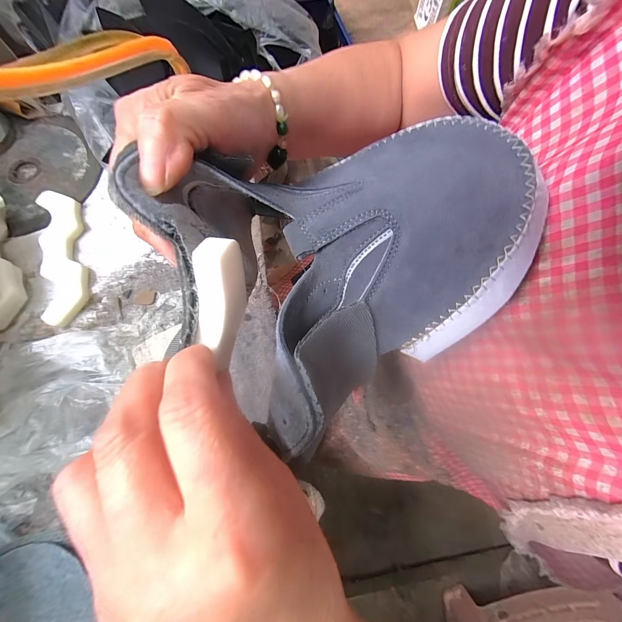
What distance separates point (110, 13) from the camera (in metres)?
0.32

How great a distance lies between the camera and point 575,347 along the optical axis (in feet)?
0.43

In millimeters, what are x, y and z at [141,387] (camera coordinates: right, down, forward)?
(-62, 28, 98)

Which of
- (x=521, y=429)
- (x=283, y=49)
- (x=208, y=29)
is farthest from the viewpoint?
(x=283, y=49)

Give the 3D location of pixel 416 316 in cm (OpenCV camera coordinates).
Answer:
(6.4, 0.3, 16.2)

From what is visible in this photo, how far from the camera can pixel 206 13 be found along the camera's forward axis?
1.089ft

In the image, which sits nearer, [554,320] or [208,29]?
[554,320]

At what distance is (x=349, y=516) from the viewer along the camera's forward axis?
0.89 meters

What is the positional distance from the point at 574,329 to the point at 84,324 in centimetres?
45.4

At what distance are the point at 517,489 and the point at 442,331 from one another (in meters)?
0.13

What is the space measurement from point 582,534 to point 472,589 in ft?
3.08

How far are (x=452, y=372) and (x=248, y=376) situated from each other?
22.1 cm

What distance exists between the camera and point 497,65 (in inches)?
7.59

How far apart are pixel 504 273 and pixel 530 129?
0.11 metres

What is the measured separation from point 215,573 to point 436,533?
3.611 ft

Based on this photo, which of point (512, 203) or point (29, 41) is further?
point (29, 41)

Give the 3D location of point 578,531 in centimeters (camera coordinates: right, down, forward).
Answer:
(14.6, 12.0, 14.5)

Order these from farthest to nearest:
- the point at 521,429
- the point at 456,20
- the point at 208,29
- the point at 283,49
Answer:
the point at 283,49
the point at 208,29
the point at 456,20
the point at 521,429

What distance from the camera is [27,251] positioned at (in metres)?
0.36

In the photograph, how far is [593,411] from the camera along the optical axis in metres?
0.13

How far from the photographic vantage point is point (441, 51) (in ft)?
0.72

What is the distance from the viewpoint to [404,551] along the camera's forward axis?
2.735ft

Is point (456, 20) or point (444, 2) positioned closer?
point (456, 20)
